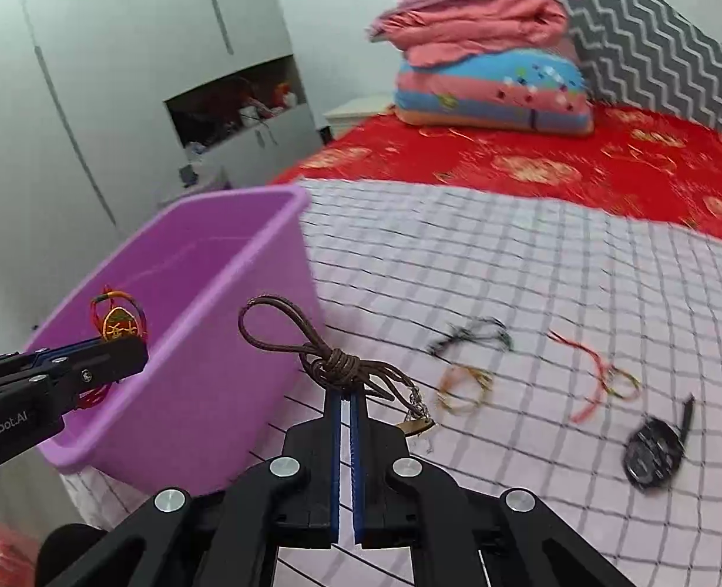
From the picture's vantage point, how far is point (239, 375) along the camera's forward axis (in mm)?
315

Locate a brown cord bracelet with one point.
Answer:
(329,365)

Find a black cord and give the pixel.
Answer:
(470, 338)

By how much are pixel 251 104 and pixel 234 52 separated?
1.397 ft

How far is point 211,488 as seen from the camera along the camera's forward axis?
29.5 cm

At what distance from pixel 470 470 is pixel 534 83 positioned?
1.001 m

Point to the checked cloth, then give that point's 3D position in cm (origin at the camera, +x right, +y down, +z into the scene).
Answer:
[546, 277], at (27.0, -2.6, 47.5)

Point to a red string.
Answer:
[601, 371]

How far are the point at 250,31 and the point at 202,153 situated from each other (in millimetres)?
851

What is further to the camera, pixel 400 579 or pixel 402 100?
pixel 402 100

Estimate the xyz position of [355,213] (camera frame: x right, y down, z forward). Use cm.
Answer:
(-1.1, -15.9, 70.9)

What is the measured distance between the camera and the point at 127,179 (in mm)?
1386

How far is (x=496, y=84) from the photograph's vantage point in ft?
2.838

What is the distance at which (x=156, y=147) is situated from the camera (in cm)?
146.8

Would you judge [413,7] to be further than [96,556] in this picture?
Yes

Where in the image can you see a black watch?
(655, 450)

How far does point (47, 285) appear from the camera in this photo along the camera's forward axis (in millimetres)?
1153

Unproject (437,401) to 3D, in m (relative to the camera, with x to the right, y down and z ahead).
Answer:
(0.081, 0.113, 0.362)

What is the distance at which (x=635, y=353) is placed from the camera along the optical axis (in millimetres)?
340

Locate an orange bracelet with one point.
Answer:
(464, 388)

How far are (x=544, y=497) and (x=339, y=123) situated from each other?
6.322 feet

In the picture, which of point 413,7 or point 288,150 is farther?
point 288,150

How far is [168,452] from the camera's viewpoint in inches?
9.45
